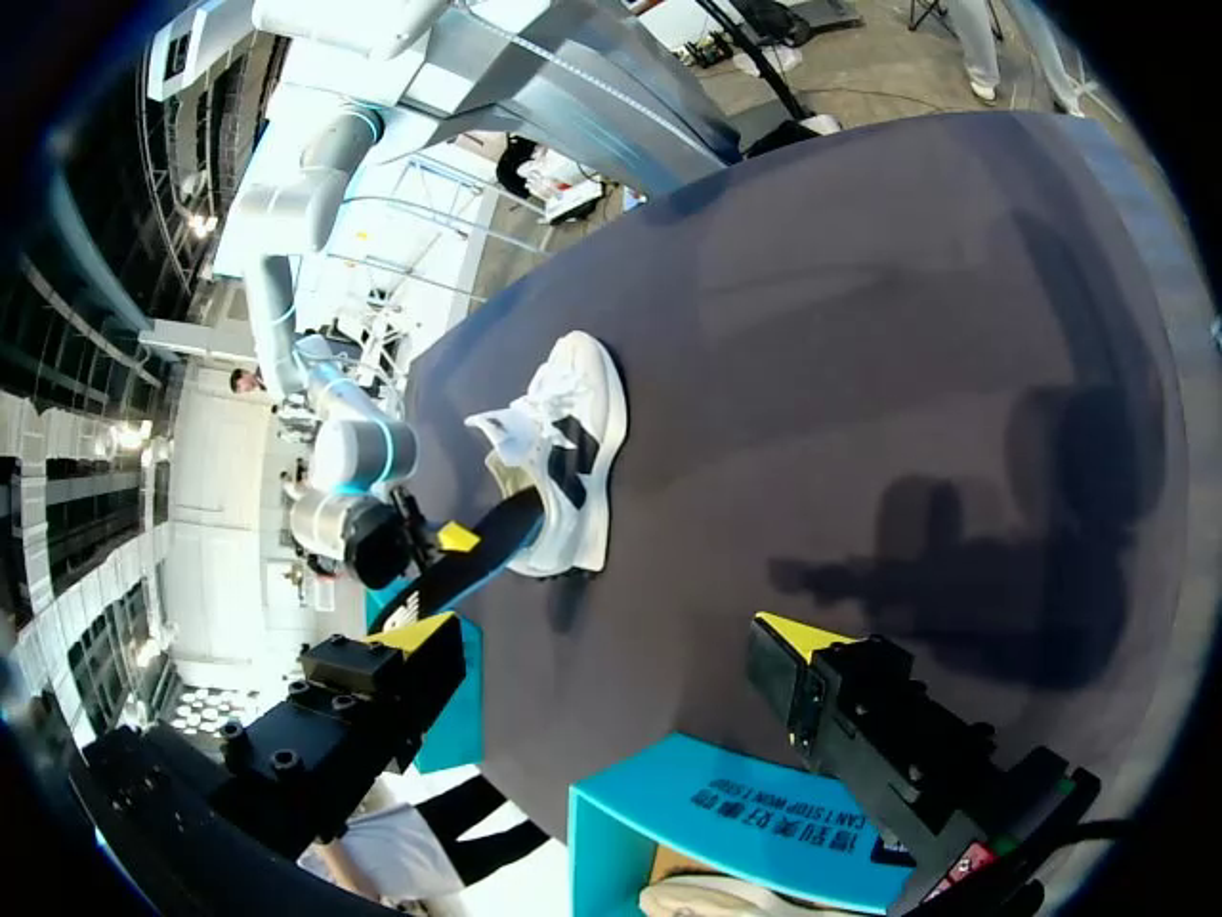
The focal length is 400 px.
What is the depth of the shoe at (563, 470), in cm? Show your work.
Physical size ≈ 22.8 cm
Endpoints: (535, 373), (593, 569)
Size in pixels = √((593 − 535)² + (569 − 373)²) = 204 px
Depth = focal length × physical size ÷ size in pixels = 400 × 22.8 ÷ 204 = 44.7 cm
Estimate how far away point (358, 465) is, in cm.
49.8
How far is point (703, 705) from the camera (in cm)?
33.4
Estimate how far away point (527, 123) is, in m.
0.605
